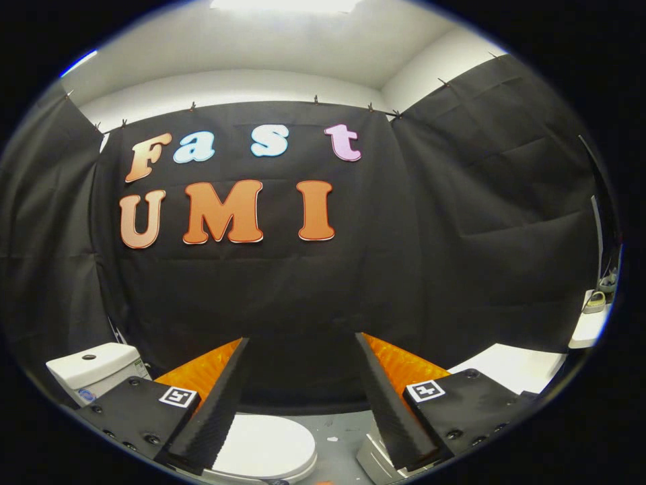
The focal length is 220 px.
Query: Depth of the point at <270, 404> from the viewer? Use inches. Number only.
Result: 36
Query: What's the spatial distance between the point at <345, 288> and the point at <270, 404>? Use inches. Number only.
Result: 36
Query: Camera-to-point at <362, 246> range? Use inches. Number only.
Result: 43
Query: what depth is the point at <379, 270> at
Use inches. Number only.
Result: 43
